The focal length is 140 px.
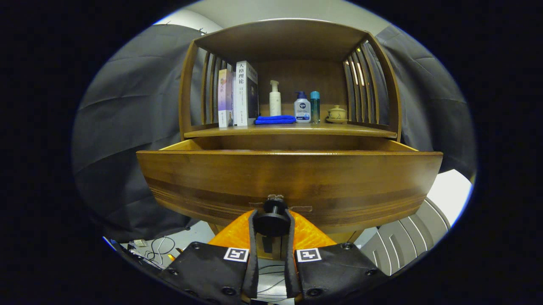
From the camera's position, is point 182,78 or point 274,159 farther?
point 182,78

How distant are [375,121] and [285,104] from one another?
1.252 ft

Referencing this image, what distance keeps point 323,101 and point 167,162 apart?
0.604 m

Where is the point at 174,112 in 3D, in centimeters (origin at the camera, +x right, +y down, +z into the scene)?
(-65.3, -34.4, 67.8)

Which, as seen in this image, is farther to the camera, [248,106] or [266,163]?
[248,106]

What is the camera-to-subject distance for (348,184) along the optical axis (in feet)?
0.480

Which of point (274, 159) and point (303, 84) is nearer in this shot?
point (274, 159)

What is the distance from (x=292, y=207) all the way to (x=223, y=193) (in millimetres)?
92

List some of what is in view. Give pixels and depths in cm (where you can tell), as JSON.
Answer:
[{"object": "wooden cabinet", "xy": [292, 40]}, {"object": "white pump bottle", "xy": [274, 100], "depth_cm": 47.1}, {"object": "small lidded ceramic pot", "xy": [337, 114], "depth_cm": 45.8}, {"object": "white-and-blue pump bottle", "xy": [302, 107], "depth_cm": 46.0}, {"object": "folded blue cloth", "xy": [274, 121], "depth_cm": 43.7}]

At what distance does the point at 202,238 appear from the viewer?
0.756m

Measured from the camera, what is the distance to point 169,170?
0.547ft

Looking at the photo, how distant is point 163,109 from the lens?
610 millimetres

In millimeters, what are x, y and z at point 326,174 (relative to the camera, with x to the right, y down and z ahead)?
(58, 21, 146)

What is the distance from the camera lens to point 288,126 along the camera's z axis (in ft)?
1.049

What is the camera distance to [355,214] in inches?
6.10

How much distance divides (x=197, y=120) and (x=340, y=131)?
2.894 feet

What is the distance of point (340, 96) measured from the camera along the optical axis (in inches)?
20.15

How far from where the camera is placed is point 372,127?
1.070ft
